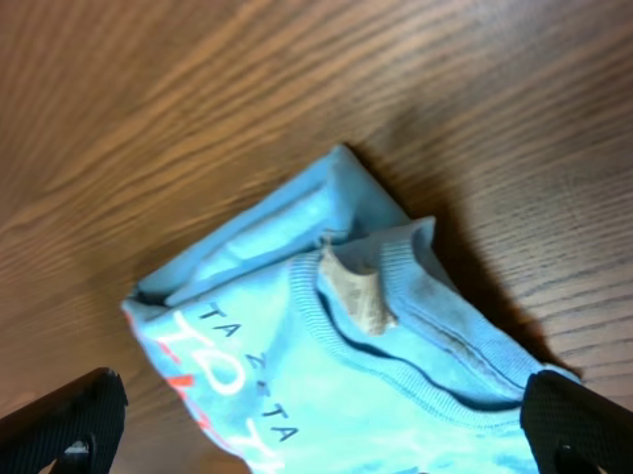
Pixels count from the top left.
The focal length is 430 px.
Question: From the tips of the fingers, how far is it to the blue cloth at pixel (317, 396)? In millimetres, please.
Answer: ~145 millimetres

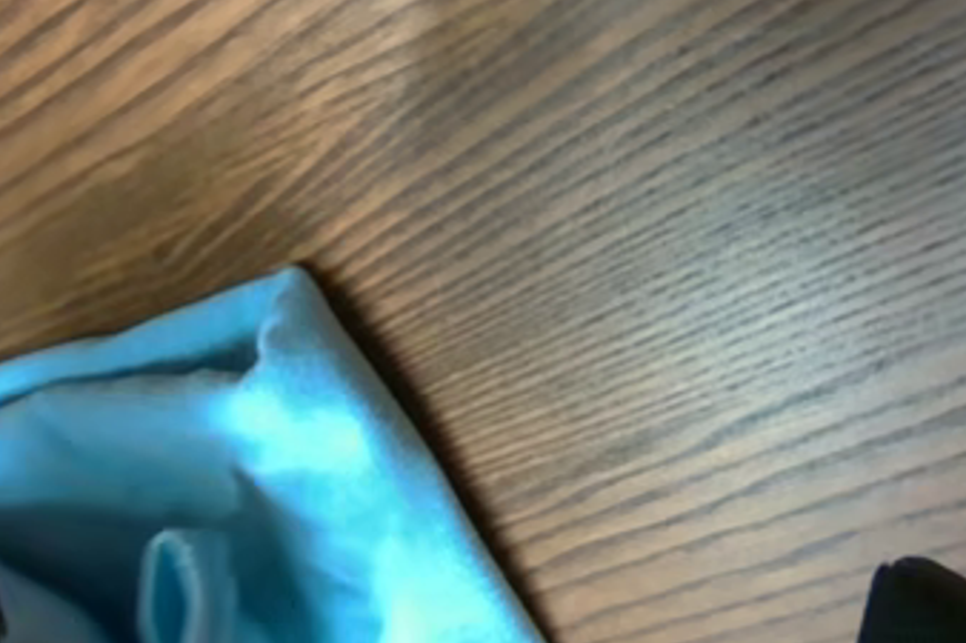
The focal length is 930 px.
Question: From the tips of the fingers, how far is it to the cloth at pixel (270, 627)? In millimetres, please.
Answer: ~152 millimetres

